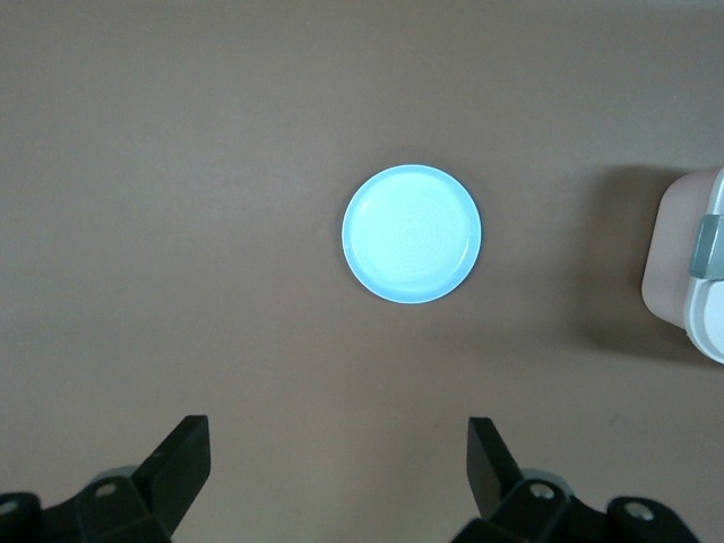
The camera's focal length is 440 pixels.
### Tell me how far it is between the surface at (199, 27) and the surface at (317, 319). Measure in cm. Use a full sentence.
The surface at (199, 27) and the surface at (317, 319) are 42.8 centimetres apart.

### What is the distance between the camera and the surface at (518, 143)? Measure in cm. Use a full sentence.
The picture puts the surface at (518, 143) at a depth of 58.2 centimetres.

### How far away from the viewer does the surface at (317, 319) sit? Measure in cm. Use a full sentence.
Measured from the camera, the surface at (317, 319) is 62.8 centimetres away.

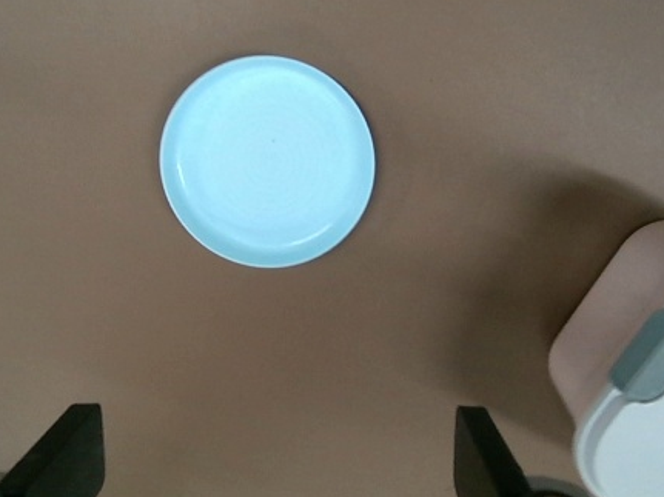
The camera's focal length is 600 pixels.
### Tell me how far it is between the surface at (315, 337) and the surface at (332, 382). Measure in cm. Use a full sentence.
The surface at (315, 337) and the surface at (332, 382) are 5.2 centimetres apart.

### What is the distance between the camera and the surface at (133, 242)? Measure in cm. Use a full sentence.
The picture puts the surface at (133, 242) at a depth of 55.3 centimetres.

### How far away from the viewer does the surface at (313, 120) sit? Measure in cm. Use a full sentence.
Measured from the camera, the surface at (313, 120) is 51.3 centimetres away.

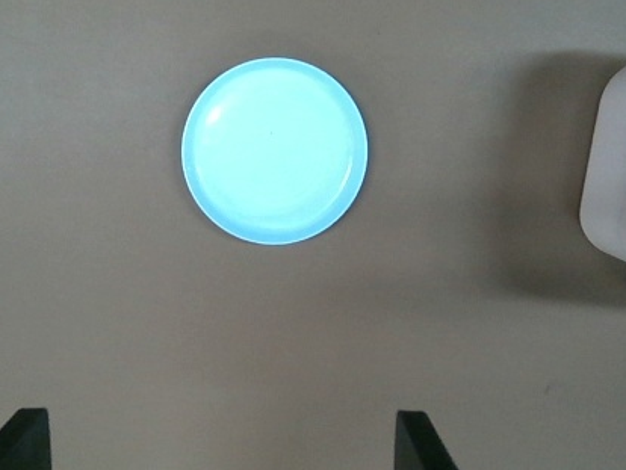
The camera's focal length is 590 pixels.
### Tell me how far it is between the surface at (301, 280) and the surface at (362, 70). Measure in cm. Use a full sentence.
The surface at (301, 280) and the surface at (362, 70) are 22.6 centimetres apart.

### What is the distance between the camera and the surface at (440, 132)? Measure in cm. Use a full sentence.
The picture puts the surface at (440, 132) at a depth of 61.2 centimetres.

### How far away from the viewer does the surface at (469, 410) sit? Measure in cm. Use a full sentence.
Measured from the camera, the surface at (469, 410) is 66.7 centimetres away.

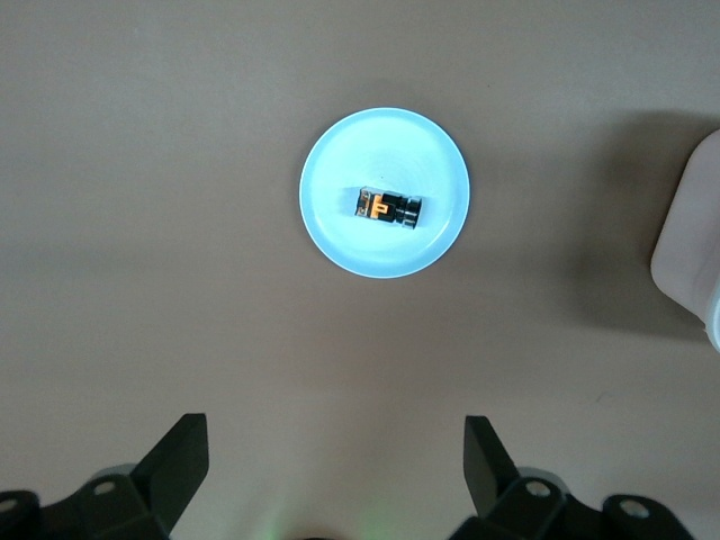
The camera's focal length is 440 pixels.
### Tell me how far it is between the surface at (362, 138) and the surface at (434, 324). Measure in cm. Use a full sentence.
The surface at (362, 138) and the surface at (434, 324) are 23.9 centimetres apart.

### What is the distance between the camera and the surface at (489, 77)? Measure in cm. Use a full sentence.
The picture puts the surface at (489, 77) at a depth of 45.3 centimetres.

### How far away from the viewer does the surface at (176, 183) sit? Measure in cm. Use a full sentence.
Measured from the camera, the surface at (176, 183) is 49.4 centimetres away.

